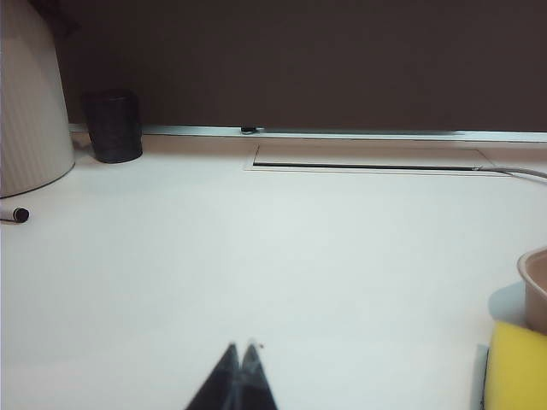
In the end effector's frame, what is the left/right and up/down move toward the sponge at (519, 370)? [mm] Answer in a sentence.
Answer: The end effector points straight at the sponge at (519, 370) after shifting 157 mm to the right and 110 mm down.
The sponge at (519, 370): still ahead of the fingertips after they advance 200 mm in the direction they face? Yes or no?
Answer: No.
